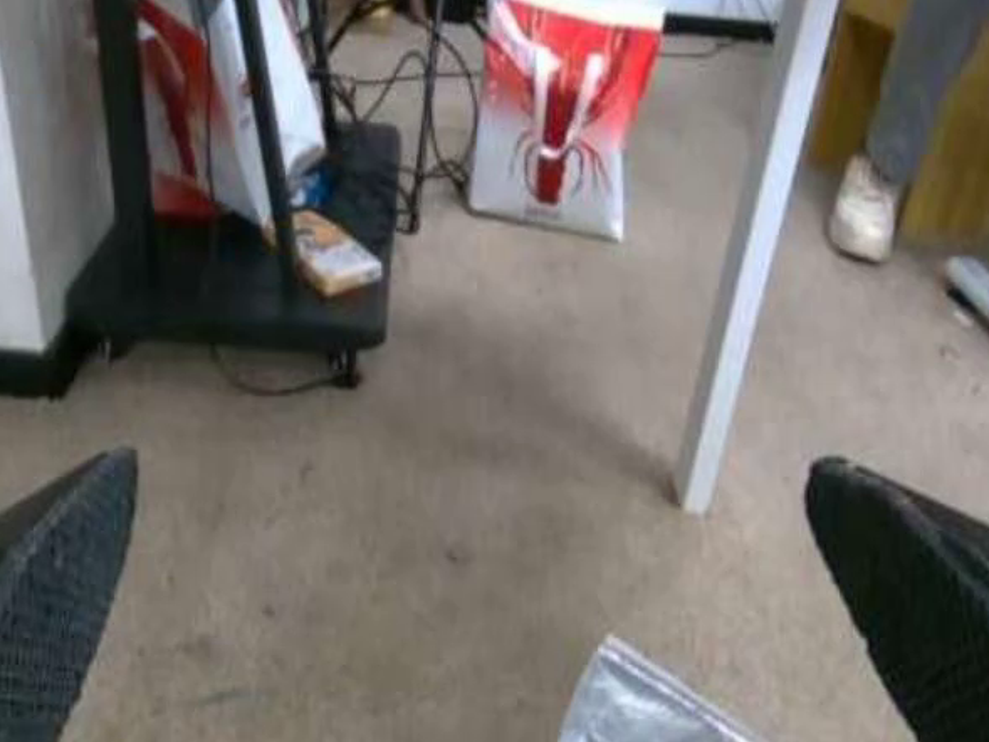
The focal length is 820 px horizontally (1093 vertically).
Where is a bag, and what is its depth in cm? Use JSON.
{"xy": [566, 56], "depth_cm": 141.0}
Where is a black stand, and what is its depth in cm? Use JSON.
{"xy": [204, 282], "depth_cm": 112.2}
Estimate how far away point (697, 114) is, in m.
2.156
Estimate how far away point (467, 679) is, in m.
0.775
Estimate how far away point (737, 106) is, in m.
2.268
